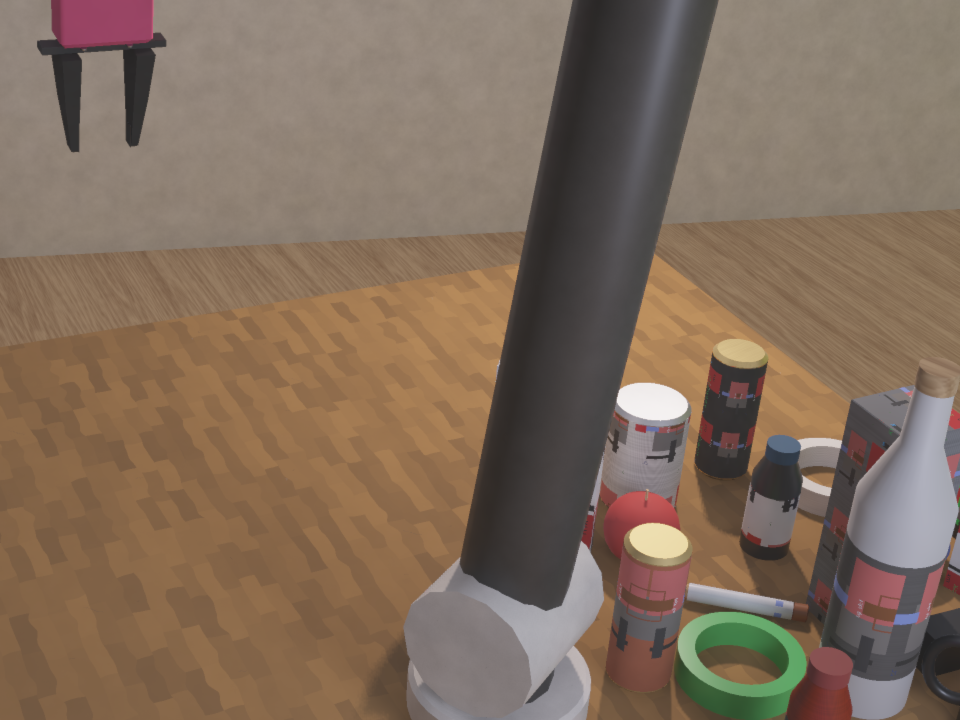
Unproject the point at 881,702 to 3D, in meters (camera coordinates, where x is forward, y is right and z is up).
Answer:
(1.193, 0.316, -0.270)

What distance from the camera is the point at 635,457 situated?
4.531ft

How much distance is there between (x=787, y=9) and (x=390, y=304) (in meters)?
2.496

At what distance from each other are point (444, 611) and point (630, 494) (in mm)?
309

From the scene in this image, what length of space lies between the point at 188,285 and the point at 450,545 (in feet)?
7.881

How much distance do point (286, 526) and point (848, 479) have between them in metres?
0.497

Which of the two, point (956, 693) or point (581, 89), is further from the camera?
point (956, 693)

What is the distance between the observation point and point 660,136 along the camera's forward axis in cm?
89.2

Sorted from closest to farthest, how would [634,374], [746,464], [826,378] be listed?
1. [746,464]
2. [634,374]
3. [826,378]

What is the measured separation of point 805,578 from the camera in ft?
4.450

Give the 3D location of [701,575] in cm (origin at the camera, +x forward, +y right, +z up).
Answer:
(134.9, 19.7, -19.2)

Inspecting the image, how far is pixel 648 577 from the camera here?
114.9 centimetres

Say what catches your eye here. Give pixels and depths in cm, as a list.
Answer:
- marker (747,602): 130.0 cm

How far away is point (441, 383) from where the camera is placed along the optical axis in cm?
161.0

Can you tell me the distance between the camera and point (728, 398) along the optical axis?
1.436 metres

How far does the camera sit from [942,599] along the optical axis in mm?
1344

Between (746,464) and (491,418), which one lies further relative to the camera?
(746,464)

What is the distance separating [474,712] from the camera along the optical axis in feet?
3.662
